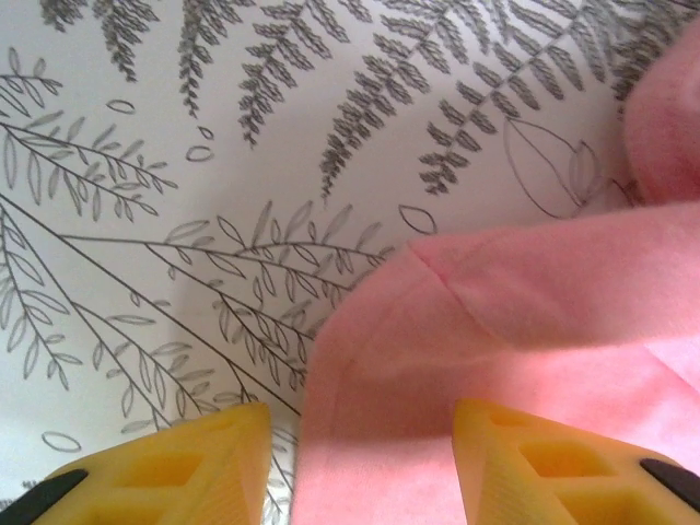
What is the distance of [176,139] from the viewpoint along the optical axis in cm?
8.4

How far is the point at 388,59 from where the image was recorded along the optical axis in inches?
3.34

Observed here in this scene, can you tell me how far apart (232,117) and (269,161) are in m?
0.011

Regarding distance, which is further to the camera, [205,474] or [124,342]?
[124,342]

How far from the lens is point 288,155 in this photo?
86 mm

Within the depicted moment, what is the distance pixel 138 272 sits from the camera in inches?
3.42

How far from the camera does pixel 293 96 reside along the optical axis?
84 millimetres

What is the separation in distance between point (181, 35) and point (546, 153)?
7.8 centimetres

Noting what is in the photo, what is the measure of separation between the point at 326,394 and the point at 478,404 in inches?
1.26

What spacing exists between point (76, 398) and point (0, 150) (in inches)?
2.04

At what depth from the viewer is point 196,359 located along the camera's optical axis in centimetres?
9.1

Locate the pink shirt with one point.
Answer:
[525, 328]

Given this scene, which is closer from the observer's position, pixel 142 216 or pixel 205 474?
pixel 205 474

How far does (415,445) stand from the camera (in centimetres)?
9.6

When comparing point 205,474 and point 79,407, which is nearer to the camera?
point 205,474

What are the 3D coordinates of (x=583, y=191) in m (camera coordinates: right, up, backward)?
(0.050, 0.016, -0.092)

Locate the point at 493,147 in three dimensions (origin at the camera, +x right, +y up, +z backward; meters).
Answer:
(0.029, 0.024, -0.089)

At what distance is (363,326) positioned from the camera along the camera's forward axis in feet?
0.293
